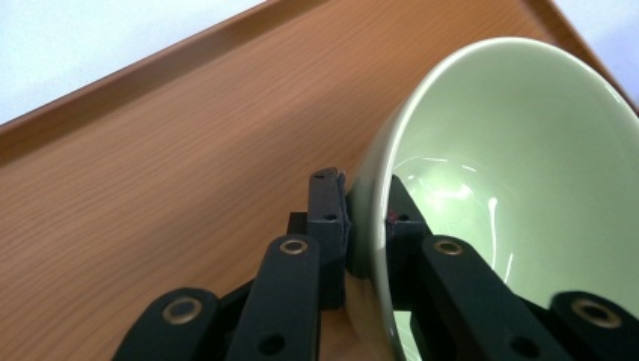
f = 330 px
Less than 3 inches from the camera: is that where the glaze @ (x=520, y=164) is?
No
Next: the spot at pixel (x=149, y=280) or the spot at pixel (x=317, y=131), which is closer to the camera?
The spot at pixel (x=149, y=280)
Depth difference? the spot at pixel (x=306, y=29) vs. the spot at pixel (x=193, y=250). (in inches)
1.5 inches
